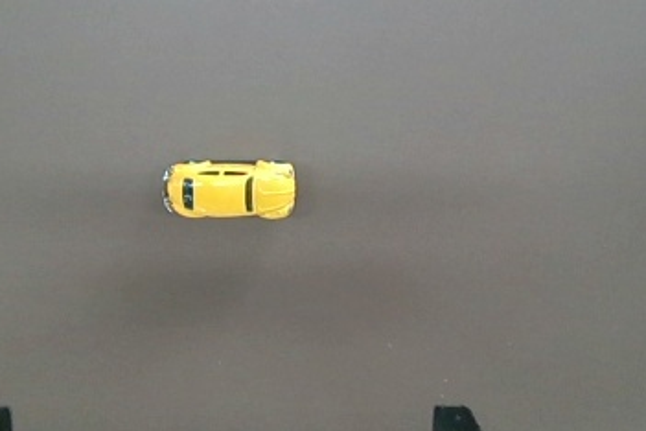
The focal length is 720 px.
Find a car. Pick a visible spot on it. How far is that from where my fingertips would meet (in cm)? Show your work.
Where the fingertips would meet: at (225, 421), depth ~ 16.4 cm
Car: at (227, 190), depth ~ 57.4 cm
Forward = object depth - fingertip depth = 57.4 - 16.4 = 41.0 cm
Right of the fingertips ~ -2.5 cm
Down from the fingertips ~ -3.1 cm
Distance = sqrt(forward**2 + right**2 + down**2) = sqrt(41.0**2 + (-2.5)**2 + (-3.1)**2) = 41.2 cm
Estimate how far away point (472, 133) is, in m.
0.604
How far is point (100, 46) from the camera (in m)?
0.590
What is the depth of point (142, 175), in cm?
60.9
